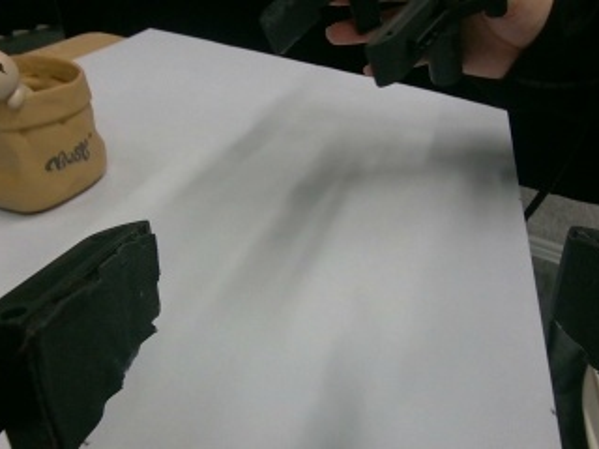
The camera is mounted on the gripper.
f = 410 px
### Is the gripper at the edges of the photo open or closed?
It is open

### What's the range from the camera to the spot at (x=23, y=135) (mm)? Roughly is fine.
245 mm

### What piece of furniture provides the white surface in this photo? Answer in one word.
Table

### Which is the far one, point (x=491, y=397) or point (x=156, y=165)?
point (x=156, y=165)

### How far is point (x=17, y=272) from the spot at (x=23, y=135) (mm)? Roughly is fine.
80 mm

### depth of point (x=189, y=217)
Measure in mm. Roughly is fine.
289 mm

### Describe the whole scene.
A white tabletop fills most of the view, with soft shadows across it and a tan container with dark lettering at the left. Dark gripper jaws show at the left and right edges. At the top, a person's hand is next to another dark device held above the table.

